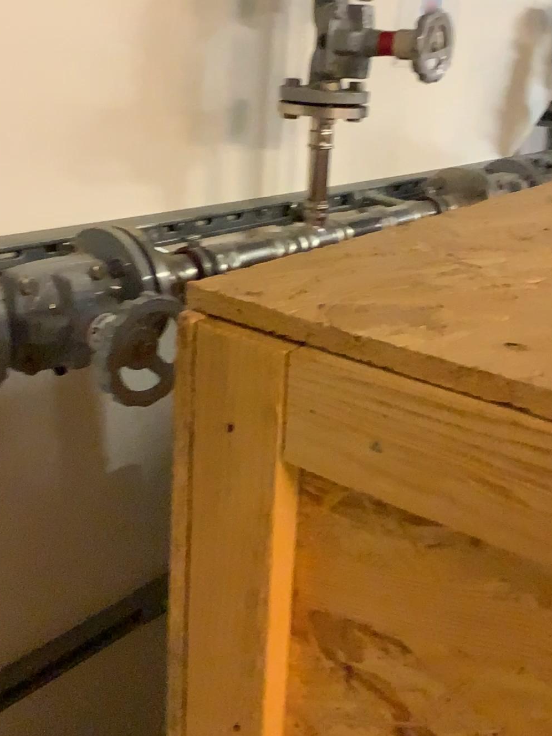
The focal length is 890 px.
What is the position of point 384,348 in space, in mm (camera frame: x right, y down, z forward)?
(50, -9, 406)

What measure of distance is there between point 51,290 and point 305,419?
2.00ft

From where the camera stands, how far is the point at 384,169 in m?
1.83

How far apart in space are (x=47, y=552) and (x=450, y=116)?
128cm

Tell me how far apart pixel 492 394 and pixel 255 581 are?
7.2 inches

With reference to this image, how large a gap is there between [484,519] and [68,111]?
989mm

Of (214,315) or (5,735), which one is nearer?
(214,315)

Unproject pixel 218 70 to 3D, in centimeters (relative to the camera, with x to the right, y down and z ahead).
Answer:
(-9, -47, 139)

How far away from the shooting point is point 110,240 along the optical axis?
109 centimetres

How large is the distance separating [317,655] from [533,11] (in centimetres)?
202

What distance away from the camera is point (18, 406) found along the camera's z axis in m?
1.29

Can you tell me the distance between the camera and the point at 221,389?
18.2 inches

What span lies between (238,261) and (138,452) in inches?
15.8

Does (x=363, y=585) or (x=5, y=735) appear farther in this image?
(x=5, y=735)

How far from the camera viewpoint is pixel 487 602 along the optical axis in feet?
1.39

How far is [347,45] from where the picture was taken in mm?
1303

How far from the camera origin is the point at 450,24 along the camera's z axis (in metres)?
1.93

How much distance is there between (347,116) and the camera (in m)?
1.41

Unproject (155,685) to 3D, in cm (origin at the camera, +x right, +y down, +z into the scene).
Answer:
(-23, 61, 175)

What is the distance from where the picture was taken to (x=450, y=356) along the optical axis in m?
0.39
